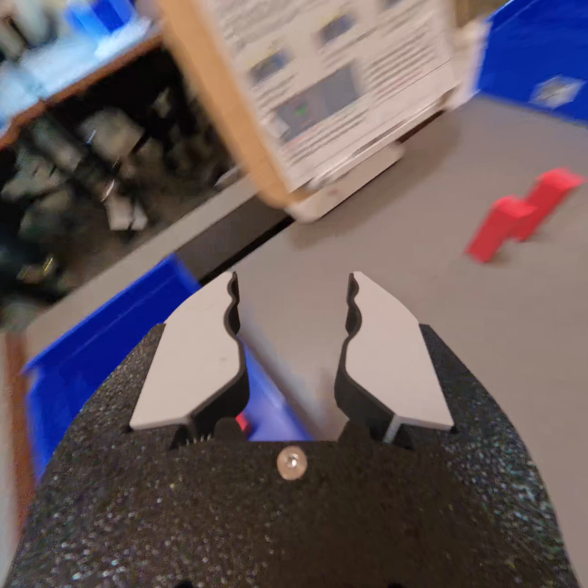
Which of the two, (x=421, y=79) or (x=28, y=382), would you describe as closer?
(x=421, y=79)

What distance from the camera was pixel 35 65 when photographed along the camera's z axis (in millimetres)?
1145

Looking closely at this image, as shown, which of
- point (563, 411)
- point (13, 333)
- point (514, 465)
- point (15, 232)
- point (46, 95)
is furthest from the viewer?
point (15, 232)

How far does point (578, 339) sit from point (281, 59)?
43.6 cm

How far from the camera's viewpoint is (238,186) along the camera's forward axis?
0.506 m

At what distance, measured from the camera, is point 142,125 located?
1554mm

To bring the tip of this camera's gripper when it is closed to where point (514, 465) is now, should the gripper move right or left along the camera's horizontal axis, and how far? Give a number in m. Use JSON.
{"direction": "right", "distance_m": 0.047}

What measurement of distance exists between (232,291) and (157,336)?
37 millimetres

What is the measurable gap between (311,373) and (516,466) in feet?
0.888

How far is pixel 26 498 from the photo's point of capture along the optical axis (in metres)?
0.319

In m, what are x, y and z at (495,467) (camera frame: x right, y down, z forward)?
(0.042, 0.036, 0.052)

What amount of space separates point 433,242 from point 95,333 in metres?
0.473

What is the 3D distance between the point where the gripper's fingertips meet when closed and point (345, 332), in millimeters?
206

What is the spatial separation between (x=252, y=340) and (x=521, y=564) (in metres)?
0.327

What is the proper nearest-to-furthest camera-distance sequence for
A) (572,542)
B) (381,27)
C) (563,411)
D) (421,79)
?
(572,542), (563,411), (381,27), (421,79)

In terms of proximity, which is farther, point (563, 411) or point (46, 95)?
point (46, 95)

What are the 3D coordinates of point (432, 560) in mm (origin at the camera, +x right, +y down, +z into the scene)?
(21, 41, 38)

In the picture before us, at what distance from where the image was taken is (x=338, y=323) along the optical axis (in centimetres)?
33.4

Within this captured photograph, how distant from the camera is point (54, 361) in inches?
11.96

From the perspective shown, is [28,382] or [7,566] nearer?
[7,566]

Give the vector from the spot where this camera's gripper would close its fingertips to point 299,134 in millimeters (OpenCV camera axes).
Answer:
(7, -177, 147)

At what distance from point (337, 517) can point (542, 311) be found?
0.374 m

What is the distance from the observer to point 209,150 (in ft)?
6.119

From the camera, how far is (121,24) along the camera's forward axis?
43.69 inches

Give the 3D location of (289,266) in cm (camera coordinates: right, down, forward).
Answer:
(-0.7, -4.3, 39.1)

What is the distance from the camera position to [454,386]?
0.068m

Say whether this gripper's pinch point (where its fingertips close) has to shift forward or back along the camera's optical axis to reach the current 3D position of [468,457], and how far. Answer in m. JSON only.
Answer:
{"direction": "back", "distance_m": 0.090}
